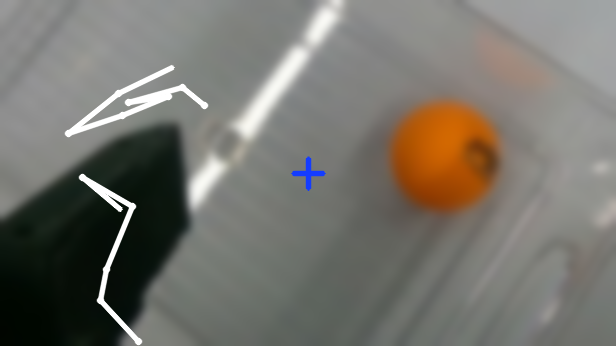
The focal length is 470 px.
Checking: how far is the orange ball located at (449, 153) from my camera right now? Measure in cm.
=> 16.3
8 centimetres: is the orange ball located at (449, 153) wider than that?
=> No
